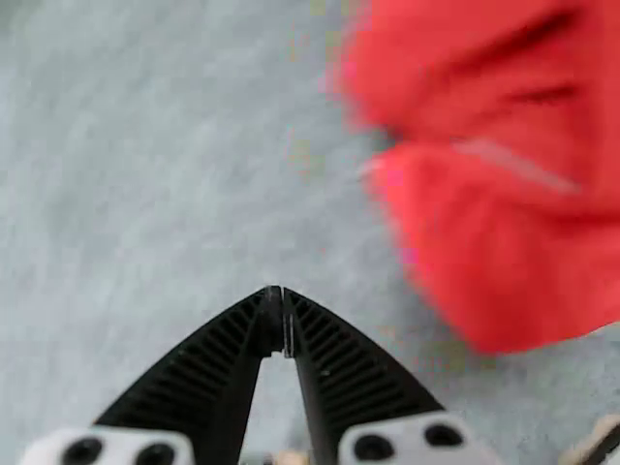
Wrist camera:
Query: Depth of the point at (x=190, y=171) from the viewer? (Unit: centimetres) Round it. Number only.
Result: 21
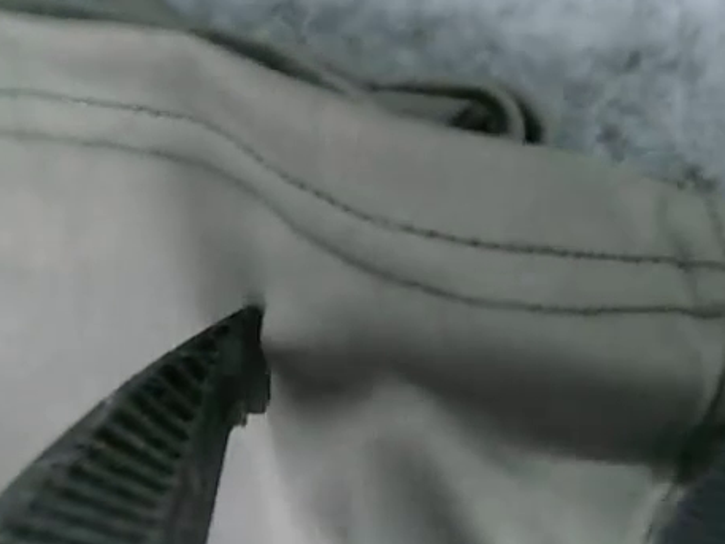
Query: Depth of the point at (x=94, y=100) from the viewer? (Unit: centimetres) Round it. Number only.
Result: 13
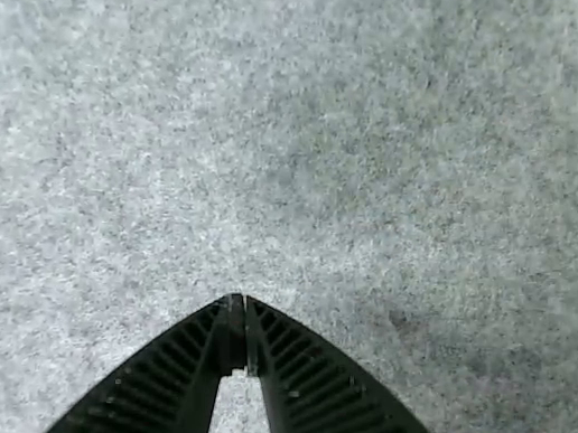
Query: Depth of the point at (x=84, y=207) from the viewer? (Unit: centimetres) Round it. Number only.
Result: 15
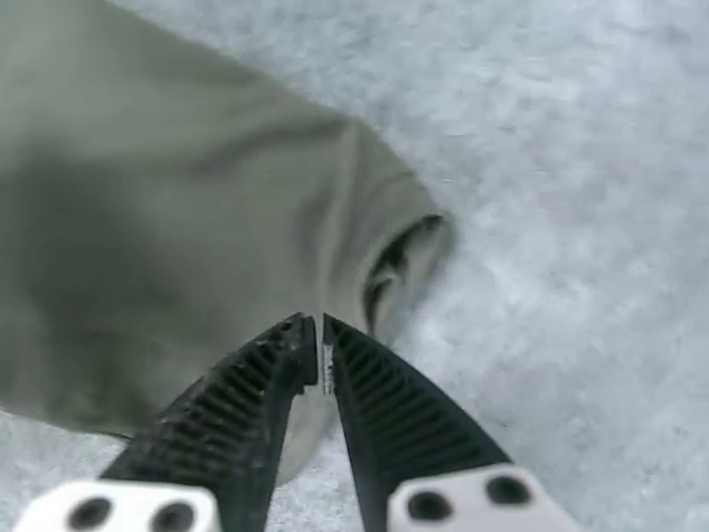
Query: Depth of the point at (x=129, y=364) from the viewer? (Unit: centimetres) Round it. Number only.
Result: 23
